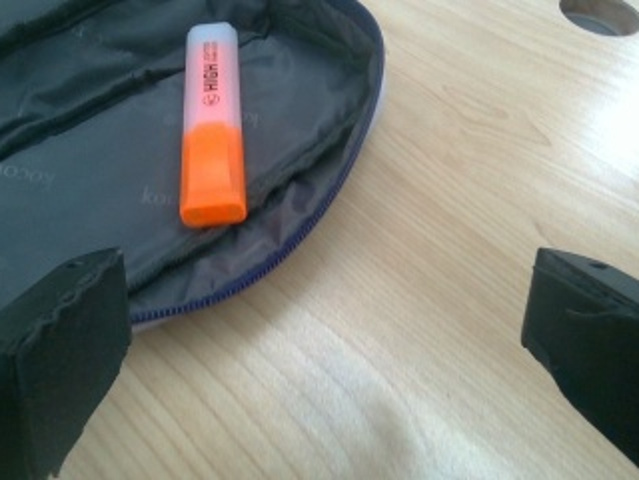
the surface at (x=530, y=431)/the surface at (x=532, y=263) farther from lens: the surface at (x=532, y=263)
the surface at (x=272, y=285)/the surface at (x=506, y=221) farther from lens: the surface at (x=506, y=221)
viewer distance to the surface at (x=514, y=245): 7.4 inches
